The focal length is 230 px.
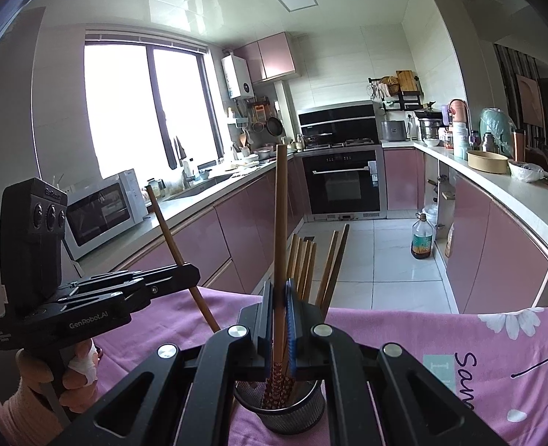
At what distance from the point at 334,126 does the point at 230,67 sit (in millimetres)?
1351

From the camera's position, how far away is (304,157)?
87.50 inches

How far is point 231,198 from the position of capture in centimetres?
127.3

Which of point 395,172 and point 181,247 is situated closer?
point 181,247

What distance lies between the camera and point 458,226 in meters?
0.91

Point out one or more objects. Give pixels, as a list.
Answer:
- mesh cup [290, 415]

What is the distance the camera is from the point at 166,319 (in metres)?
0.41

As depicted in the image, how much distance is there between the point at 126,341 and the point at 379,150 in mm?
2237

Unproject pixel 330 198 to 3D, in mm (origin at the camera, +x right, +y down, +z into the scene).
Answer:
(591, -264, 2323)

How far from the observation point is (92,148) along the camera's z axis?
3.107 feet

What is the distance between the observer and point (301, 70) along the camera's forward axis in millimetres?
2290

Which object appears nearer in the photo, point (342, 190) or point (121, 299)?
point (121, 299)

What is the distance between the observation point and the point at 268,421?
0.17 meters

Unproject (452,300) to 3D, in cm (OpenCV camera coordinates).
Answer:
(103.1, 43.8, 94.7)

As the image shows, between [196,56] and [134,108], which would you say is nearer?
[134,108]

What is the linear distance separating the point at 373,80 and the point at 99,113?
2.65 m

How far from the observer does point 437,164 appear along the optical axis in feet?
4.18

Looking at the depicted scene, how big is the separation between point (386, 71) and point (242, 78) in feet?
5.43
